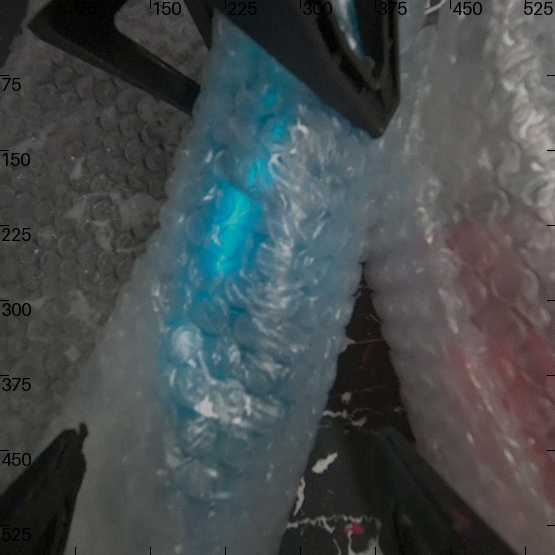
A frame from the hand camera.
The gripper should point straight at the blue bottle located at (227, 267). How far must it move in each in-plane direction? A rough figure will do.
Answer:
0 cm left, 4 cm up.
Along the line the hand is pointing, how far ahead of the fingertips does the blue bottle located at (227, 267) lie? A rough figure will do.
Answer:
2 cm.
